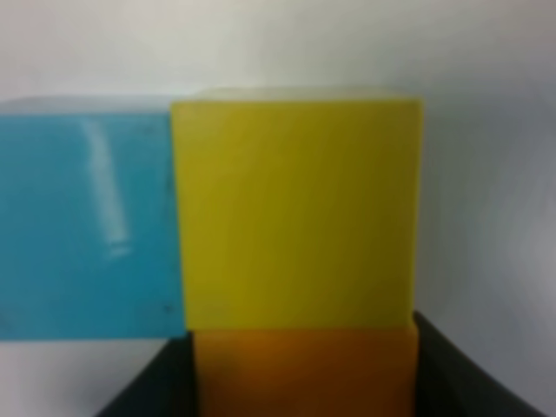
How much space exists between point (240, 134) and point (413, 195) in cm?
3.2

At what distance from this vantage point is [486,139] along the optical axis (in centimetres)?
12.1

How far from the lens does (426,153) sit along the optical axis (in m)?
0.12

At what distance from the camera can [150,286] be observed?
0.10m

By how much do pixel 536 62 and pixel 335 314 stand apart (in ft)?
0.23

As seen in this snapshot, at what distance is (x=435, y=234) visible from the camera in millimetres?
126

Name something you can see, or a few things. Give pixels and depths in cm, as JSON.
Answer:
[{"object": "orange cube", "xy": [303, 373], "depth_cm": 10.2}]

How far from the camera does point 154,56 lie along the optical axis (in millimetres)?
115

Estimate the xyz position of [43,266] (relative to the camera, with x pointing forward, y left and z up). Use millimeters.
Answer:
(96, 42, -10)

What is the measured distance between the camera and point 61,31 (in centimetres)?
11.3

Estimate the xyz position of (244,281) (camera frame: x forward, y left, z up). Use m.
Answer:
(0.097, 0.006, -0.013)

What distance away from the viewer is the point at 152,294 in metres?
0.10

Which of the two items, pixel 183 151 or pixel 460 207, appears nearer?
pixel 183 151

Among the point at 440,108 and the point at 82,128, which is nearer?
the point at 82,128

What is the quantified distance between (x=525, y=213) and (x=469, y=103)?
0.097 ft

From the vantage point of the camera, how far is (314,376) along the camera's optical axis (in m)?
0.10

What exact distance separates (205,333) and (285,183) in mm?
33
